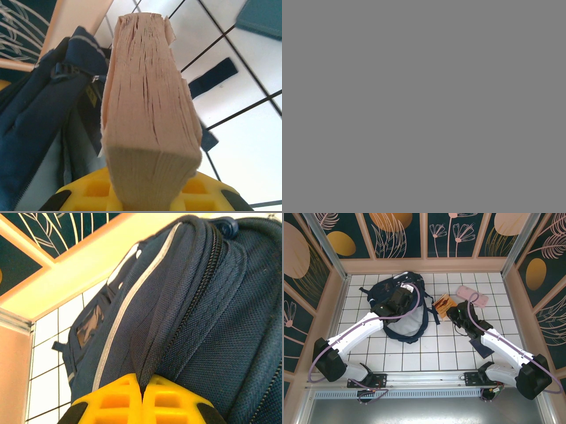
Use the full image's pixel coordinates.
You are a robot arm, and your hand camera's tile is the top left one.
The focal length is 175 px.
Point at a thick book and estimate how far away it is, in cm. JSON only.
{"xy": [150, 101], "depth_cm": 5.8}
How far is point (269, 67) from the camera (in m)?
0.191
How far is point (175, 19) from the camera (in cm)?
29.4
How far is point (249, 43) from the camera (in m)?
0.207
